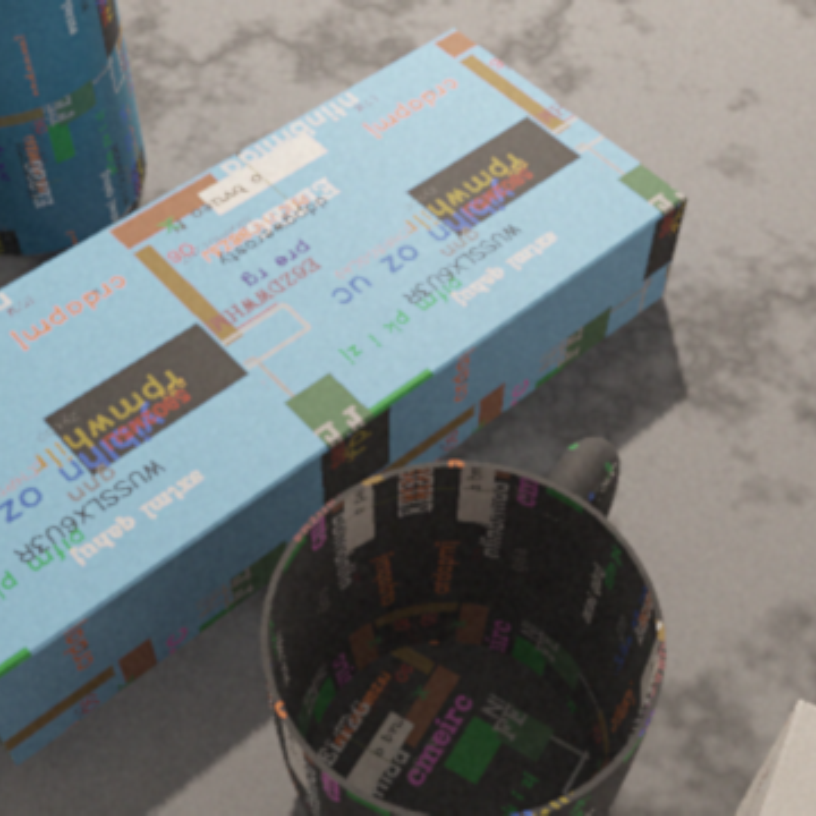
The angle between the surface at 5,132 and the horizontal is 90 degrees.
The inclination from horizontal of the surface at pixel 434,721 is 0 degrees.
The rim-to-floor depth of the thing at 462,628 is 6.6 centimetres.
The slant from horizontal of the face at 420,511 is 89 degrees.
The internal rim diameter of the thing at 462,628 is 7.0 centimetres.
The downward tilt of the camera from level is 54 degrees.
